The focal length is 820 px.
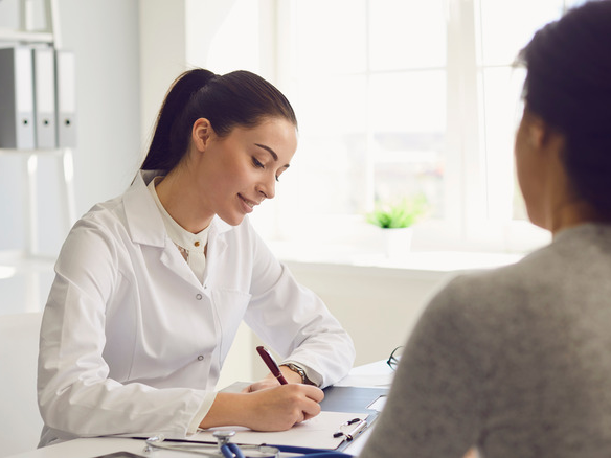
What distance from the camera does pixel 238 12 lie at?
10.5ft

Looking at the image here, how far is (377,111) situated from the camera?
3135mm

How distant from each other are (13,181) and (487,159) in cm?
164

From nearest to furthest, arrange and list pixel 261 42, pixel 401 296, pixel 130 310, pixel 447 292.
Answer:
pixel 447 292, pixel 130 310, pixel 401 296, pixel 261 42

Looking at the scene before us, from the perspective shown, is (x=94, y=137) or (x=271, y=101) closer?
(x=271, y=101)

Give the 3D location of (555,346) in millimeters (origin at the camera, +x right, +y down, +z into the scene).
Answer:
(185, 87, 610)

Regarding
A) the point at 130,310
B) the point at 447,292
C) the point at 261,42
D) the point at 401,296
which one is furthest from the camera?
the point at 261,42

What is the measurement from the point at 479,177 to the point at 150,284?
1603mm

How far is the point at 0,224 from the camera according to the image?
9.25 ft

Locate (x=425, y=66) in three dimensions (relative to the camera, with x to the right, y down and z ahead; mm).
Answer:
(441, -599, 3023)

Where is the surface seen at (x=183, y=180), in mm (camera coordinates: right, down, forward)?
(-257, -103, 1730)

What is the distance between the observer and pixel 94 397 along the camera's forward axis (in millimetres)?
1317

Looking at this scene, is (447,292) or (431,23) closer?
(447,292)

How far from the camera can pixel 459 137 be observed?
116 inches

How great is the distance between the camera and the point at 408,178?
10.2 feet

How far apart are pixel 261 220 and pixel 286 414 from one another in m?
2.01

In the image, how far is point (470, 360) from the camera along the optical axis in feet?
2.08

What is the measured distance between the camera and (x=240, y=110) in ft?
5.41

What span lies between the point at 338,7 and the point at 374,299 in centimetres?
117

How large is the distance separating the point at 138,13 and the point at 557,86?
280 centimetres

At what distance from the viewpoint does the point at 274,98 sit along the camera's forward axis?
168cm

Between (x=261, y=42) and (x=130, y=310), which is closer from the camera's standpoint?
(x=130, y=310)

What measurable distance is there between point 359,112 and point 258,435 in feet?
6.78
